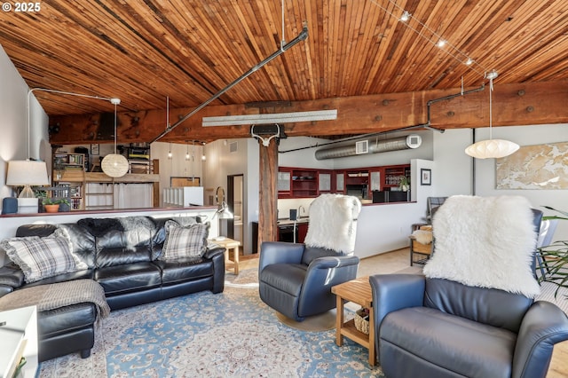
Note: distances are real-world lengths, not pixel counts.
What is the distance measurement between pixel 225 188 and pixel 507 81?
6324 millimetres

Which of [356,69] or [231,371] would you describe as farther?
[356,69]

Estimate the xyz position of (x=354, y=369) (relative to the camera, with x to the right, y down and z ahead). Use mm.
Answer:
(520, 1331, 2133)

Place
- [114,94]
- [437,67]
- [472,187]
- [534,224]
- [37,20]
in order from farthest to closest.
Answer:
[472,187] → [114,94] → [437,67] → [37,20] → [534,224]

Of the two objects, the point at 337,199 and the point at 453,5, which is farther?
the point at 337,199

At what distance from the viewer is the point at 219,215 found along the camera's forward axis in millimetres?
4766

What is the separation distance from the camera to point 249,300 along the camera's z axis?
3.45 meters

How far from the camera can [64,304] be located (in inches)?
86.6

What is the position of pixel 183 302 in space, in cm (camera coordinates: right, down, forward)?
(-118, 132, 338)

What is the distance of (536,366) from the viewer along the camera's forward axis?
4.52 ft

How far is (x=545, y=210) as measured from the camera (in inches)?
239

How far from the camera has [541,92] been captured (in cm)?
380

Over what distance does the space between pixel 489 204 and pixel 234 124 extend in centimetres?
373

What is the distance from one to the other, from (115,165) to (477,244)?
16.3 ft

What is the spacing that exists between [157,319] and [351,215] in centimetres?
229

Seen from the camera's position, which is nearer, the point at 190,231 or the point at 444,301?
the point at 444,301

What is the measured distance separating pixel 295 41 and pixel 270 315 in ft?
8.43

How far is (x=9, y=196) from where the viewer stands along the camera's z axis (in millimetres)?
3471

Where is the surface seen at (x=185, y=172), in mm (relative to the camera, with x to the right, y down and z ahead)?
(-3189, -534, 9414)

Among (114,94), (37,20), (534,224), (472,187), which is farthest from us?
(472,187)

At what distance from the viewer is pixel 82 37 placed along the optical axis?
274cm

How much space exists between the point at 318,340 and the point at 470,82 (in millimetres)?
3779

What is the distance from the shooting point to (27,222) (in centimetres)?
338
